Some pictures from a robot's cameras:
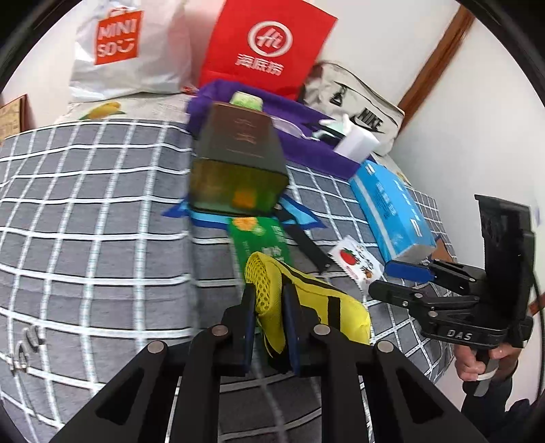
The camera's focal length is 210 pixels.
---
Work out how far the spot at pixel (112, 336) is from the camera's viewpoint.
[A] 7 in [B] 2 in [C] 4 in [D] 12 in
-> C
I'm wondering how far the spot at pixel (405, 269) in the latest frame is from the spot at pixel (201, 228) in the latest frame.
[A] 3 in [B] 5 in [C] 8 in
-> C
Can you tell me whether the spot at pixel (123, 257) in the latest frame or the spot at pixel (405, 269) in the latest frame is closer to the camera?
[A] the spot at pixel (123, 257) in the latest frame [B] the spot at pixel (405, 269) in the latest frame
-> A
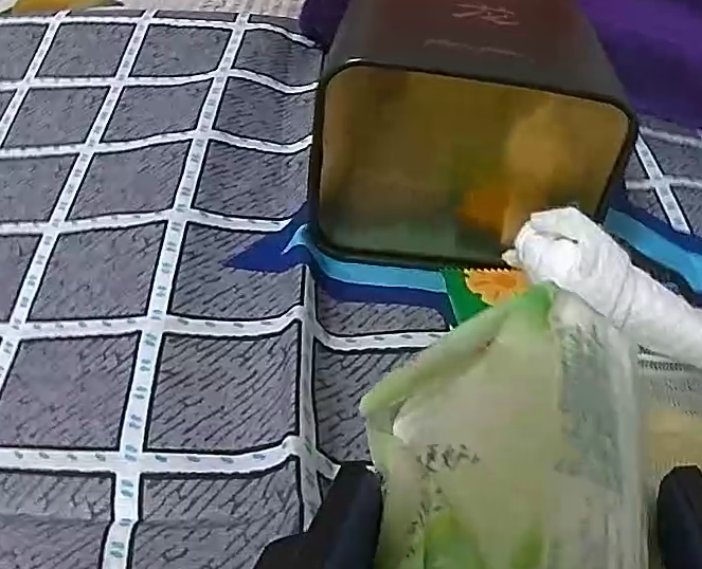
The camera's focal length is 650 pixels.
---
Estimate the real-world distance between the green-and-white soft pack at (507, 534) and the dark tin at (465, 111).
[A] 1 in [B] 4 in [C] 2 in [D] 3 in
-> B
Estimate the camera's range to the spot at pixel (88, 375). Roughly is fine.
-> 6 in
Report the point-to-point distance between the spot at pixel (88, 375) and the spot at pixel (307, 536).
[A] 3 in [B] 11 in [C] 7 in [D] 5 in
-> A
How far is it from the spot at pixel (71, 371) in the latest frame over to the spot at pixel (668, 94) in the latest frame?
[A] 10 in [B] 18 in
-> A
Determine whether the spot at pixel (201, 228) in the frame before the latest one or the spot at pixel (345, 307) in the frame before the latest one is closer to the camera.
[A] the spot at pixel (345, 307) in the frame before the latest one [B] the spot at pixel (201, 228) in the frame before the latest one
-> A
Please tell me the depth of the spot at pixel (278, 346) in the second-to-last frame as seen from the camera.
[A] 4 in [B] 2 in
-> A
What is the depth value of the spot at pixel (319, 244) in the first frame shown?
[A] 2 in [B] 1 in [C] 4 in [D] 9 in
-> D
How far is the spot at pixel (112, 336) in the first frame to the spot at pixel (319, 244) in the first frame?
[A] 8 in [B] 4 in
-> A
